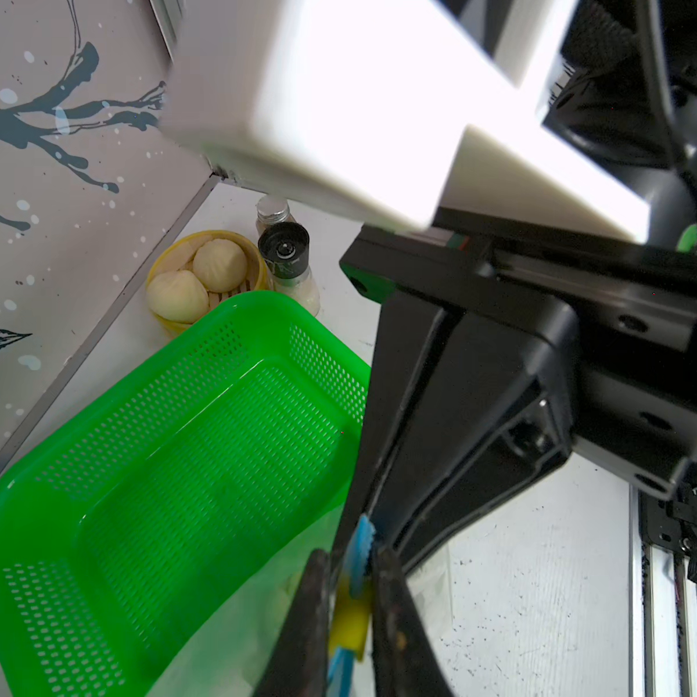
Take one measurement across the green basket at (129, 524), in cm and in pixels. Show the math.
Physical size ~ 23.5 cm
Edge pixels: (78, 414), (242, 583)
Size in the image = sqrt((242 - 78)**2 + (583 - 414)**2) = 235 px
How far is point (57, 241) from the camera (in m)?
0.540
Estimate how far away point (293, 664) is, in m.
0.063
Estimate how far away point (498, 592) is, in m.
0.396
